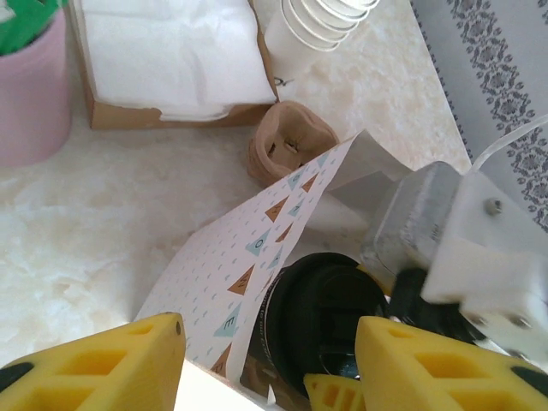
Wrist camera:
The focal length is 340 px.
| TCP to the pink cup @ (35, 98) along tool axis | 0.177 m |
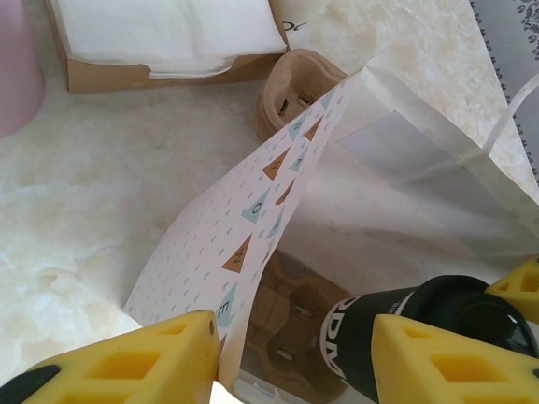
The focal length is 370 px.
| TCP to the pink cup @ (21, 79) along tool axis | 0.197 m |
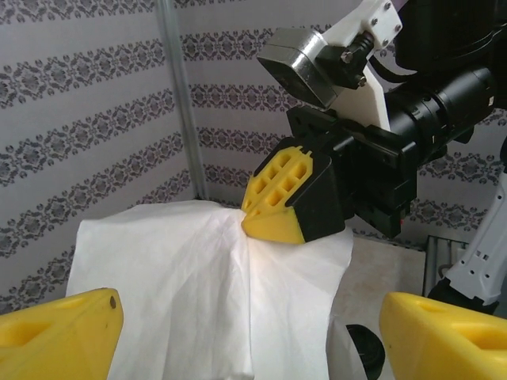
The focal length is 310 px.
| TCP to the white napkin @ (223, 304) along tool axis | 0.043 m |
